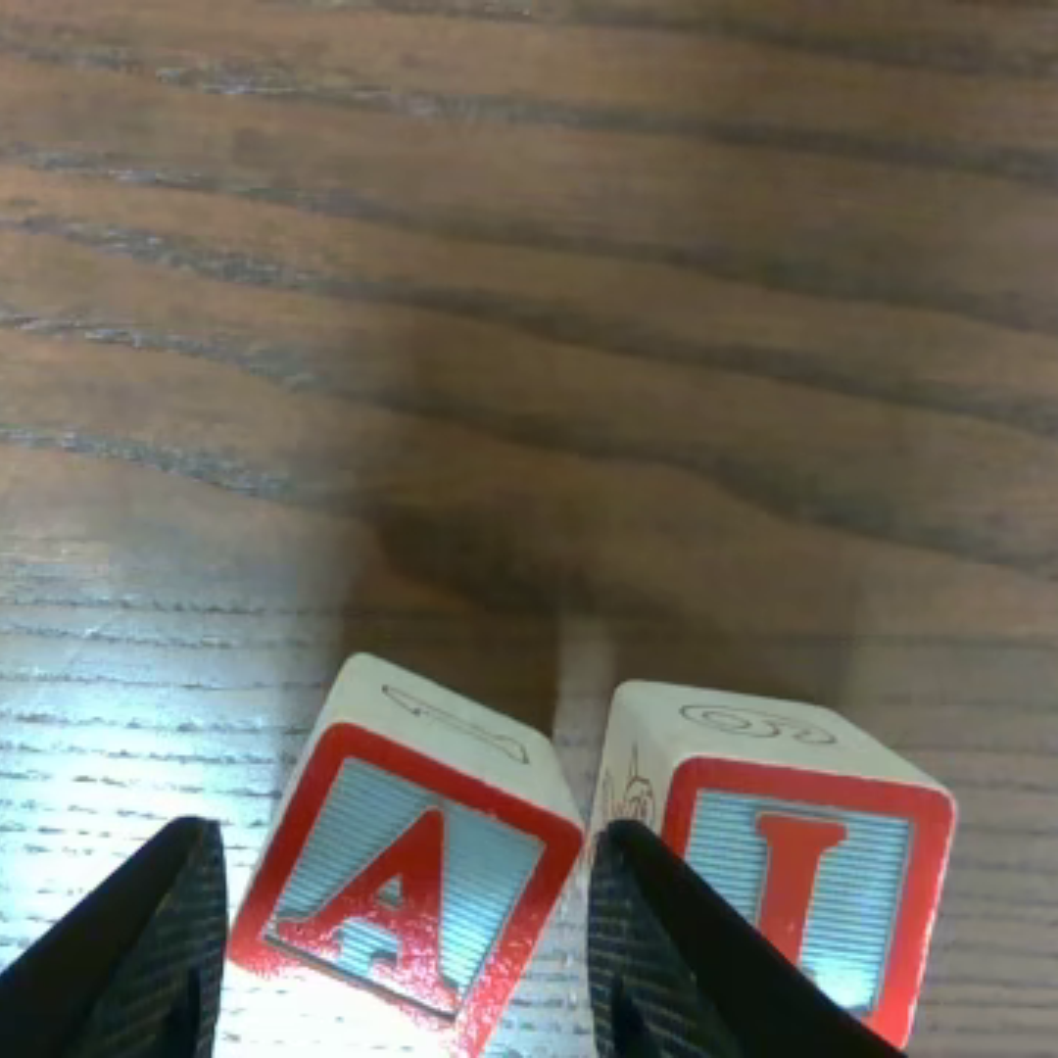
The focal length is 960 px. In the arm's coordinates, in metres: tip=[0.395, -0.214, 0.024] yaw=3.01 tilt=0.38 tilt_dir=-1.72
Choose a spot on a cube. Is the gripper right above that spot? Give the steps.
Cube: pixel (421, 856)
Going straight down, the gripper lands at: (389, 859)
Offset right in the picture ~ 0.003 m
Offset up in the picture ~ 0.000 m
Picture right, in the arm's axes = (cos(yaw), sin(yaw)) = (cos(3.01), sin(3.01)) = (-0.991, 0.131)
Picture up, in the arm's axes = (-sin(yaw), cos(yaw)) = (-0.131, -0.991)
Move = offset right * picture right + offset up * picture up = 0.003 * (-0.991, 0.131) + 0.000 * (-0.131, -0.991) = (-0.003, 0.000) m
New position = tip + move = (0.395, -0.214) + (-0.003, 0.000) = (0.392, -0.214) m
Distance to move = sqrt((-0.003)**2 + 0.000**2) = 0.003 m
Lined up (within 0.02 m)? 0.003 < 0.02, so yes
